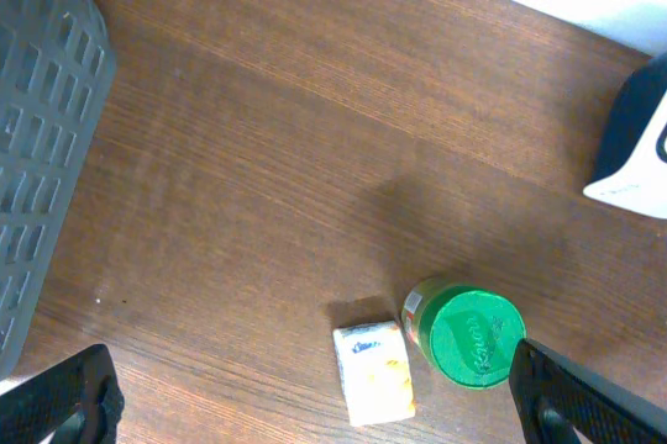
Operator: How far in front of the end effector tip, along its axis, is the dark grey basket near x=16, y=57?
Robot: 16.5 centimetres from the fingertips.
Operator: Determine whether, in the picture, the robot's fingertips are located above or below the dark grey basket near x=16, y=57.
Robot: The robot's fingertips appear below the dark grey basket near x=16, y=57 in the picture.
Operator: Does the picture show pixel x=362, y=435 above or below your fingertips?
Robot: Pixel x=362, y=435 appears below the fingertips in the picture.
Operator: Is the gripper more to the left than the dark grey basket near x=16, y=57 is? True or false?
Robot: False
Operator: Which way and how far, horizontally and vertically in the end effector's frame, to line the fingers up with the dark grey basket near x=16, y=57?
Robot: It's 16.4 centimetres to the left and 5.8 centimetres up in the gripper's frame.
